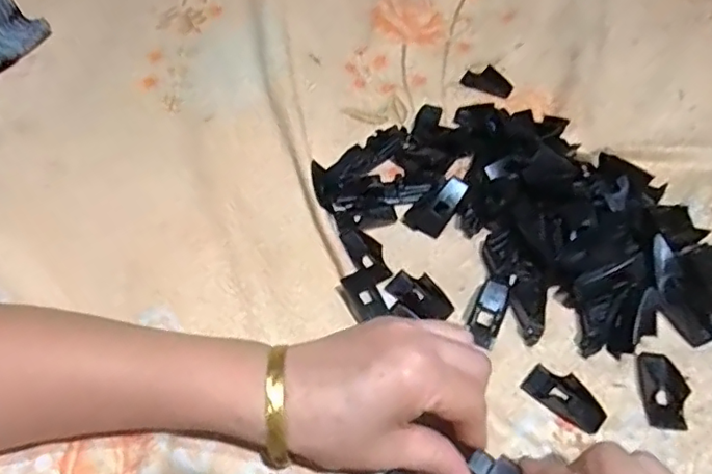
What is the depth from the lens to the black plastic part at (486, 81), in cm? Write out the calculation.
Edge pixels: (464, 73), (513, 88)
Real size parallel to the image plane ≈ 4.3 cm
Size in pixels = √((513 - 464)² + (88 - 73)²) = 51 px
Focal length ≈ 580 px
Depth = focal length × real size / size in pixels = 580 × 4.3 / 51 = 48.9 cm
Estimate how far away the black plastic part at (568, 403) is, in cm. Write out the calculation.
Edge pixels: (531, 369), (604, 422)
Real size parallel to the image plane ≈ 4.9 cm
Size in pixels = √((604 - 531)² + (422 - 369)²) = 90 px
Depth = focal length × real size / size in pixels = 580 × 4.9 / 90 = 31.6 cm
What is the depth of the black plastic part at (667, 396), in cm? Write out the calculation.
Edge pixels: (660, 354), (667, 429)
Real size parallel to the image plane ≈ 4.2 cm
Size in pixels = √((667 - 660)² + (429 - 354)²) = 75 px
Depth = focal length × real size / size in pixels = 580 × 4.2 / 75 = 32.5 cm
